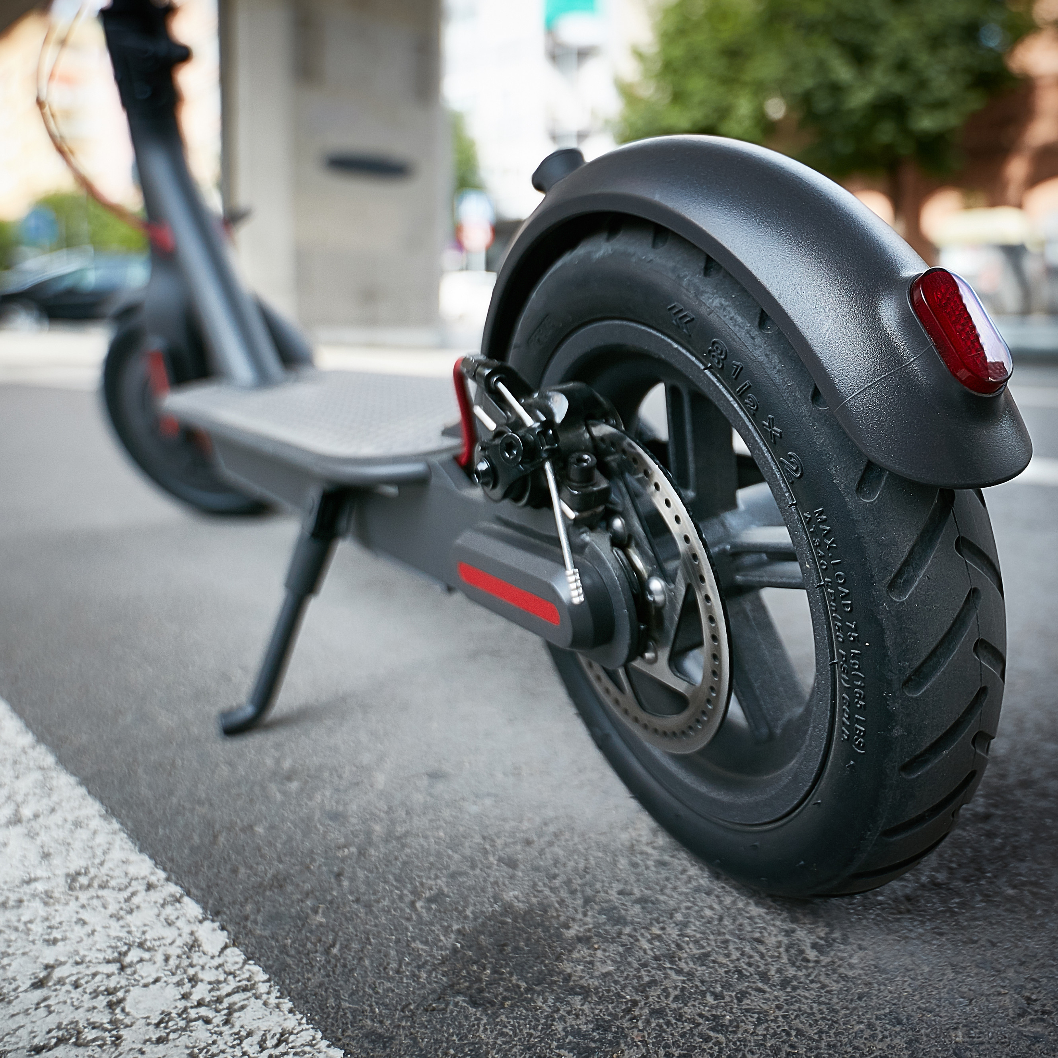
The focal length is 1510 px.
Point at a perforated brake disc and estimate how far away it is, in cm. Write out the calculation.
Pixel: (673, 615)
Endpoints: (641, 447), (686, 751)
Span in the image = √((686 - 641)² + (751 - 447)²) = 307 px
Real span ≈ 11.3 cm
Depth = focal length · real span / span in the image = 1510 · 11.3 / 307 = 55.6 cm
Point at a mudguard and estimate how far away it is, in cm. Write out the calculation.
Pixel: (796, 288)
Endpoints: (584, 165), (1028, 440)
Span in the image = √((1028 - 584)² + (440 - 165)²) = 522 px
Real span ≈ 16.7 cm
Depth = focal length · real span / span in the image = 1510 · 16.7 / 522 = 48.3 cm
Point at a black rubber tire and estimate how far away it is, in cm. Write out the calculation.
Pixel: (880, 586)
Endpoints: (637, 221), (917, 861)
Span in the image = √((917 - 637)² + (861 - 221)²) = 699 px
Real span ≈ 22.9 cm
Depth = focal length · real span / span in the image = 1510 · 22.9 / 699 = 49.5 cm
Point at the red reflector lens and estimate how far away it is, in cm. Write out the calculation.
Pixel: (961, 330)
Endpoints: (922, 272), (999, 389)
Span in the image = √((999 - 922)² + (389 - 272)²) = 140 px
Real span ≈ 4.3 cm
Depth = focal length · real span / span in the image = 1510 · 4.3 / 140 = 46.4 cm
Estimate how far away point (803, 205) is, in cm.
49.3
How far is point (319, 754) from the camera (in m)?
0.688
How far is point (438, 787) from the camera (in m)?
0.652
